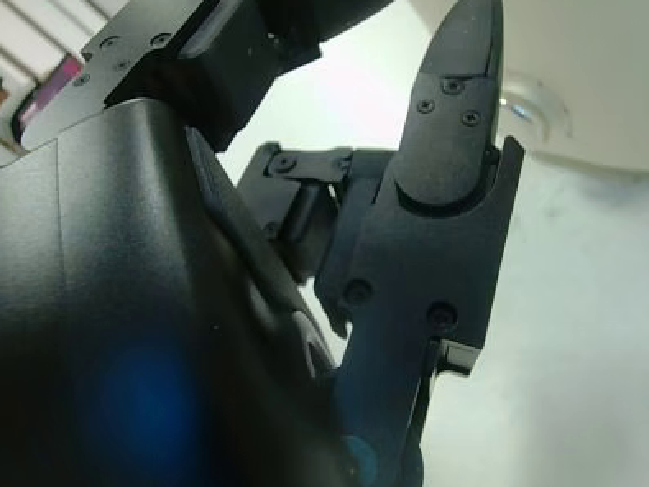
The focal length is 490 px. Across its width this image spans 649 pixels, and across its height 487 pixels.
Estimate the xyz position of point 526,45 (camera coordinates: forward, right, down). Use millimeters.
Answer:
(162, 69, -68)

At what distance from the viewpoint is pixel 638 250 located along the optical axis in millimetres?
174

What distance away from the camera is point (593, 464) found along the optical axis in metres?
0.15

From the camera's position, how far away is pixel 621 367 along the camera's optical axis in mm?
156

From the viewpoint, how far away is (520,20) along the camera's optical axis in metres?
0.16

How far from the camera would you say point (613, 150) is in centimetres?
17.7

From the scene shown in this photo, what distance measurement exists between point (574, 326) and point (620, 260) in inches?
1.19

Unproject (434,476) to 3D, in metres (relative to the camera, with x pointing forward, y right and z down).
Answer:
(0.176, 0.040, 0.083)

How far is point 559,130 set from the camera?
0.590 feet

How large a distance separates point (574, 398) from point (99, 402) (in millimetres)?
155

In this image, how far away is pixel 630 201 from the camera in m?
0.19

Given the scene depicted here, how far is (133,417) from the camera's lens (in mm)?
52

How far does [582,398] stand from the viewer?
0.16 meters

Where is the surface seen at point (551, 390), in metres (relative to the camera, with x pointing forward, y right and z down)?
(0.166, 0.078, 0.050)

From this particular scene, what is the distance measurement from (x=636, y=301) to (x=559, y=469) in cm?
6.2
